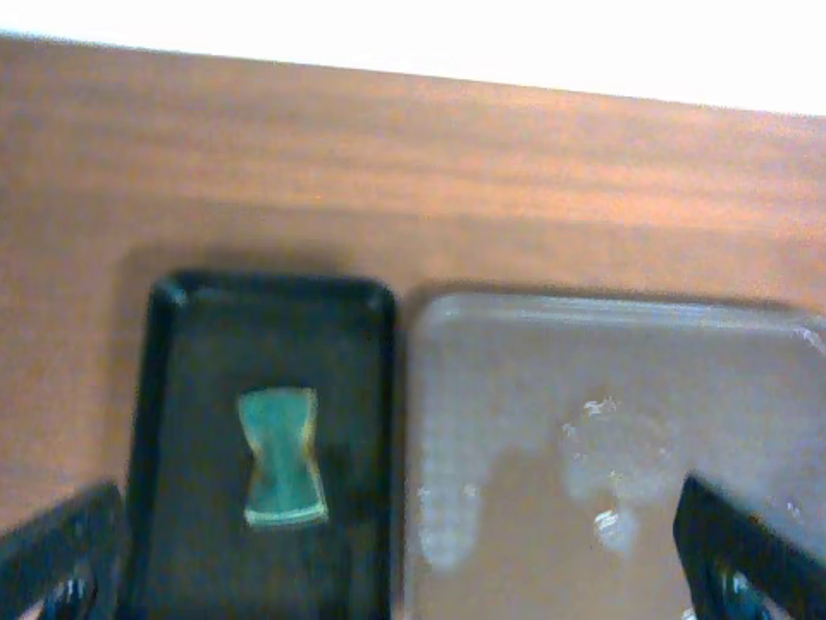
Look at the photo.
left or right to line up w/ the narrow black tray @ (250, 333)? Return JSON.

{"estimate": "left"}

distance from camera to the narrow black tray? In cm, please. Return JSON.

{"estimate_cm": 45.3}

